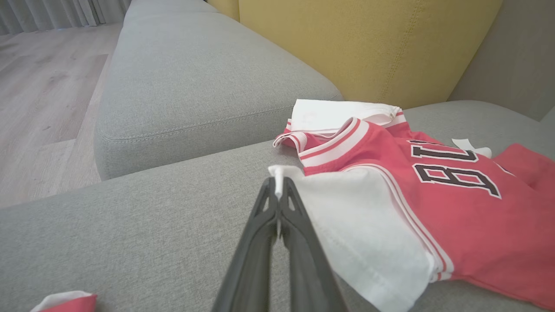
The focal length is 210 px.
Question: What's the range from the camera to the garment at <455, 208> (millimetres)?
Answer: Approximately 171 millimetres

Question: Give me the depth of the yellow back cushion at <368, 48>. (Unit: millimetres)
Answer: Approximately 477 millimetres

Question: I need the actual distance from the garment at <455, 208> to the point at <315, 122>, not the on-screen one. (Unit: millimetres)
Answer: Approximately 170 millimetres

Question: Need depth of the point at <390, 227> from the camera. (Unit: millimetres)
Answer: Approximately 132 millimetres

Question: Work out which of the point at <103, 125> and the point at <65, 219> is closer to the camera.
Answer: The point at <65, 219>

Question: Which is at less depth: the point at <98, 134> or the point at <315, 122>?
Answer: The point at <315, 122>

